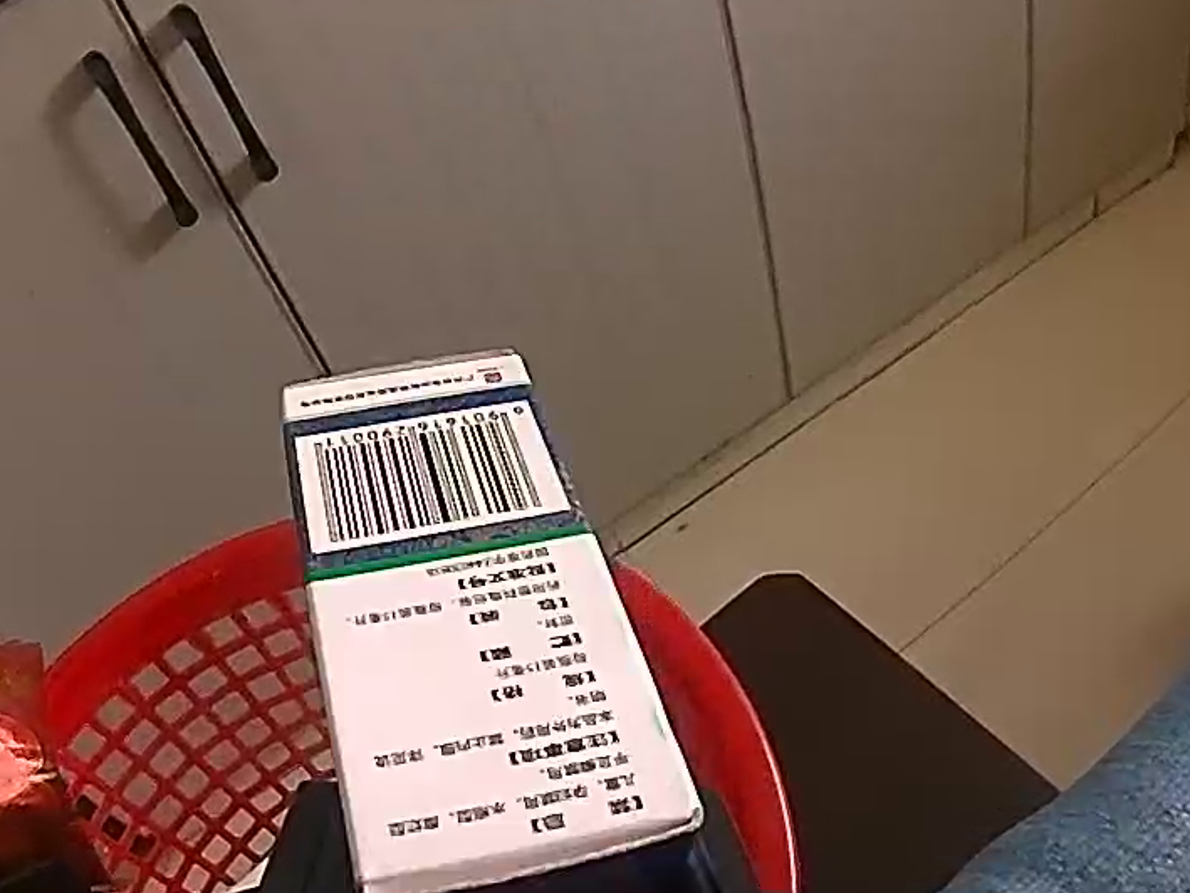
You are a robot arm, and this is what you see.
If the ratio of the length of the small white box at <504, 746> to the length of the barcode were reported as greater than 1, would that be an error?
no
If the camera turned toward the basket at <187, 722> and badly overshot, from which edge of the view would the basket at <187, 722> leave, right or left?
right
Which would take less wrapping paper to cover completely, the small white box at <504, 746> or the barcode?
the barcode
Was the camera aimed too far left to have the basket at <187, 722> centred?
no
